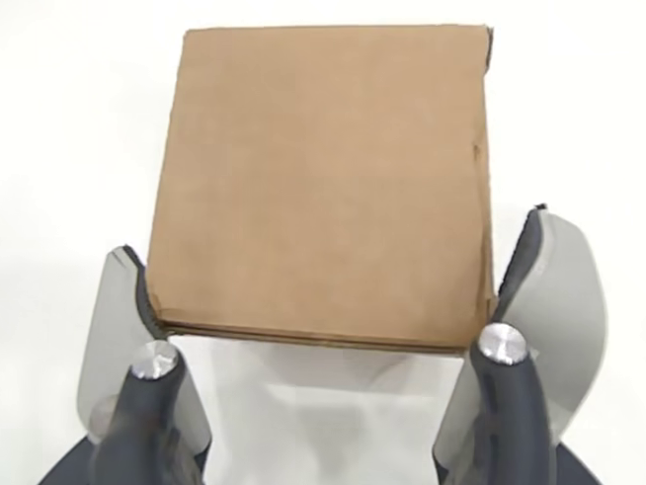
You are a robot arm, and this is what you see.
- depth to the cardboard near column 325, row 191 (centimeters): 11
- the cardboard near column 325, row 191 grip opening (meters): 0.08
